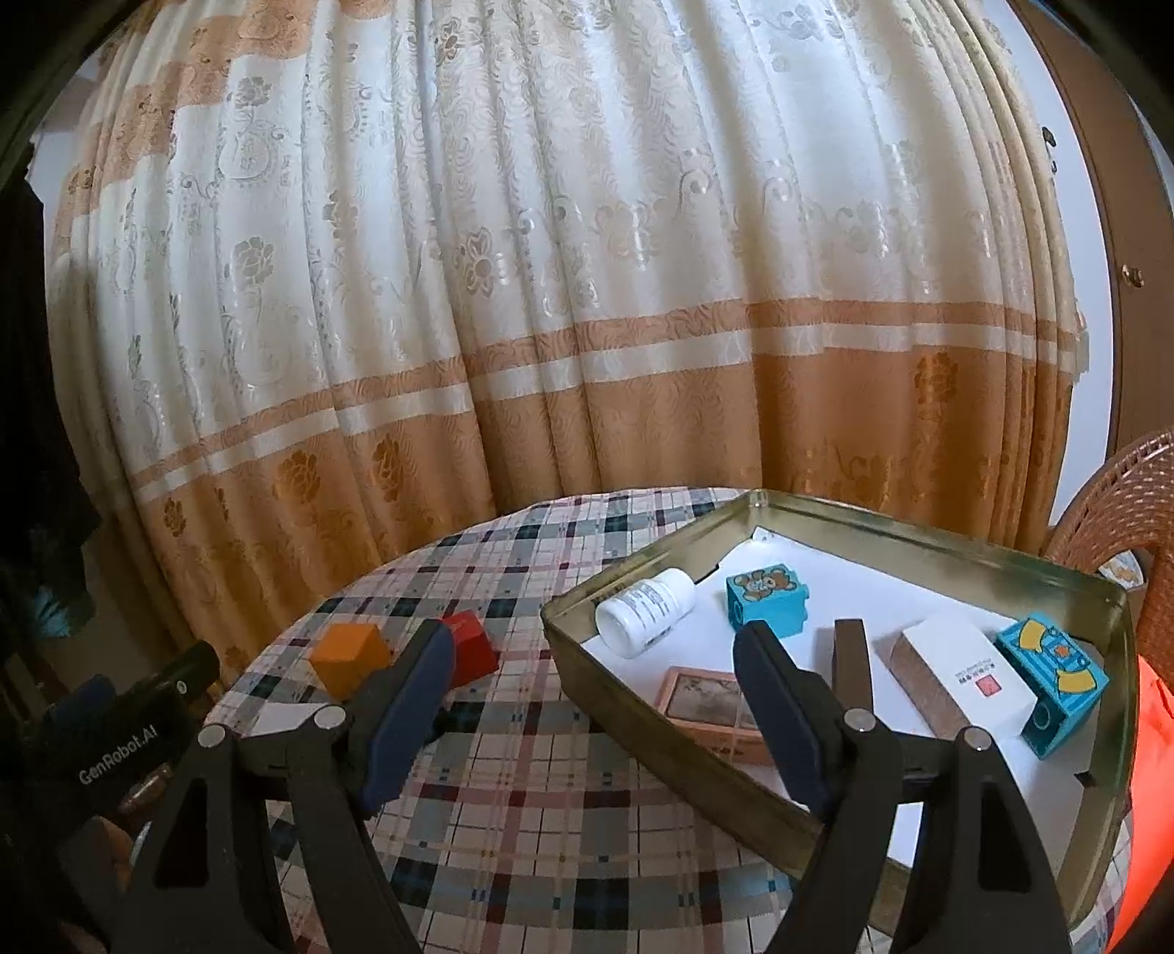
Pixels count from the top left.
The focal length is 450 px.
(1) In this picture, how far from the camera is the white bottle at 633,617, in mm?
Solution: It's 238 millimetres away.
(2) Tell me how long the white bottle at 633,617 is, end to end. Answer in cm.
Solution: Looks like 6.4 centimetres.
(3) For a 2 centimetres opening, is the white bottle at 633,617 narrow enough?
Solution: no
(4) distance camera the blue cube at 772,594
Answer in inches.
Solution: Its depth is about 9.1 inches.
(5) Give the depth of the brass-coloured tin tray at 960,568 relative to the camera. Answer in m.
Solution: I'd estimate 0.203 metres.
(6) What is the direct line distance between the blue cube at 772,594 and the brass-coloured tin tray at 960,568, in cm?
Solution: It's about 12.7 centimetres.
